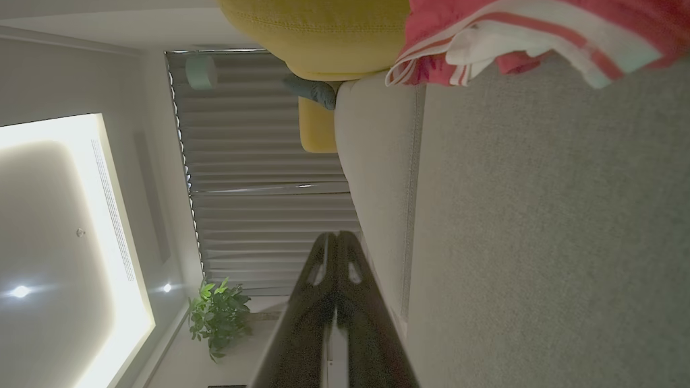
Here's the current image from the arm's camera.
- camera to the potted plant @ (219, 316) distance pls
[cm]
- 374.8 cm.
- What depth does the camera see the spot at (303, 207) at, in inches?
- 158.3 in.
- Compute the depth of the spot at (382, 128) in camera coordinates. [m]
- 0.752 m.
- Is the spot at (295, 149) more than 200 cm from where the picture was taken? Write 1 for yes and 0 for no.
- 1
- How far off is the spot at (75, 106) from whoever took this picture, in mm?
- 2548 mm.
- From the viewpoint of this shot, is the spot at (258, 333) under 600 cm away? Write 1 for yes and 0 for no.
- 1
